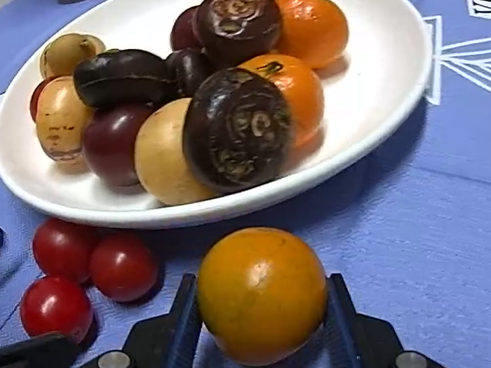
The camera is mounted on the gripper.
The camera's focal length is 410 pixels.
Of left or right, which half of the picture contains the part of the white plate at column 399, row 95?
Answer:
Right.
Would turning the camera to the right make the white plate at column 399, row 95 drift toward the edge of the frame?
Answer:
No.
